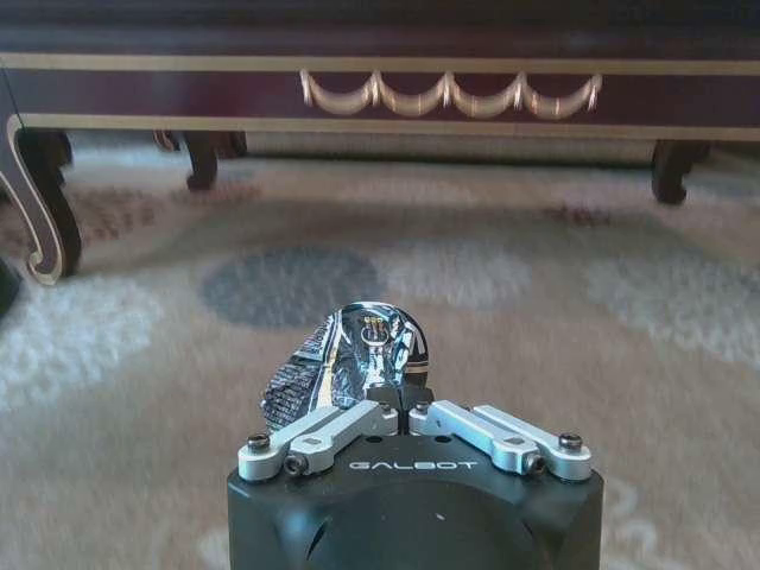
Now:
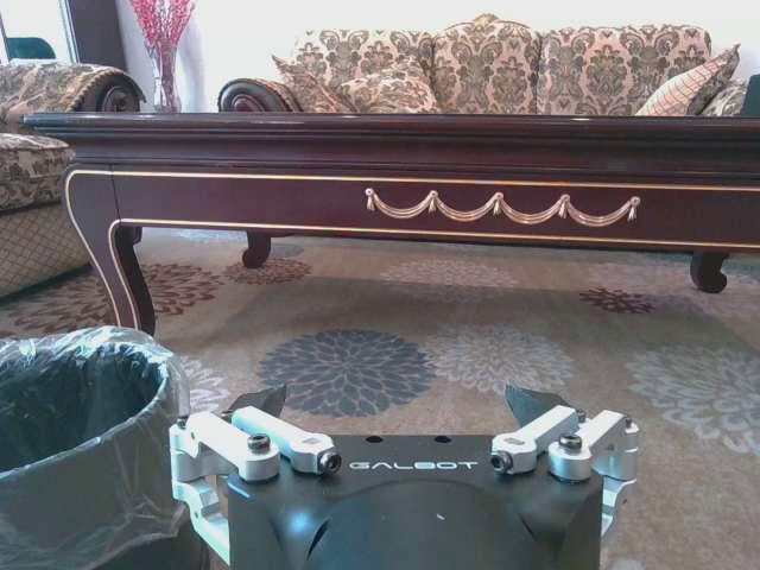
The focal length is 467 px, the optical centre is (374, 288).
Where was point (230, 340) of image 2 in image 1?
[169, 260]
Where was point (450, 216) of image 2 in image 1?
[397, 111]
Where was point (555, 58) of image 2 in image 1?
out of view
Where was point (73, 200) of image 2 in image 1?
out of view
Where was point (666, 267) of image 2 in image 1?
[628, 184]
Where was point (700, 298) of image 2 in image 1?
[660, 213]
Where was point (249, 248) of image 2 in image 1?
[194, 172]
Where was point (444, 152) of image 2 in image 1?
[386, 27]
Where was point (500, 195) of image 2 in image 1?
[449, 80]
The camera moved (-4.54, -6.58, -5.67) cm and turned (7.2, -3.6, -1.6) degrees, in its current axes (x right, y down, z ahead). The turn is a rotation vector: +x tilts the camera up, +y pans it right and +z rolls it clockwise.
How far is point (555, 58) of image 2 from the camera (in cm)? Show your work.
Same point in image 1: out of view, so can't triangulate
Depth by eye ≈ 222.0 cm
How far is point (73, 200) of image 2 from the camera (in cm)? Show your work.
Same point in image 1: out of view, so can't triangulate
Depth by eye ≈ 90.0 cm
